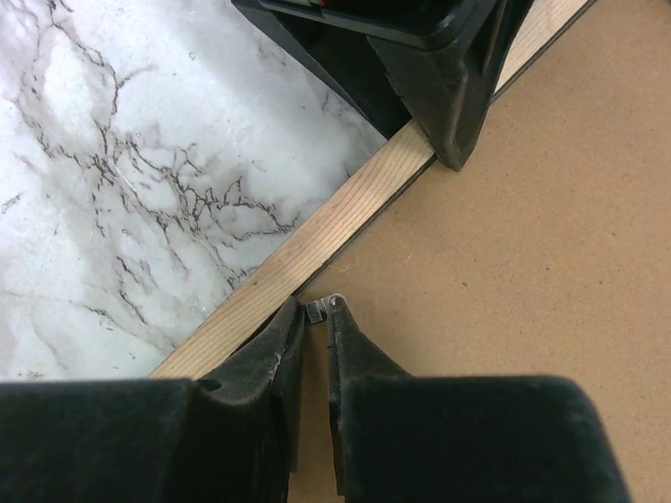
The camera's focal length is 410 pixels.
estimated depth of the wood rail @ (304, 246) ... 0.146 m
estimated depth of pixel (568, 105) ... 0.162 m
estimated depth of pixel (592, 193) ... 0.159 m
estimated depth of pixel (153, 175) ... 0.169 m
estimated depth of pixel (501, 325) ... 0.153 m
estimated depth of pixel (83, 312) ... 0.163 m
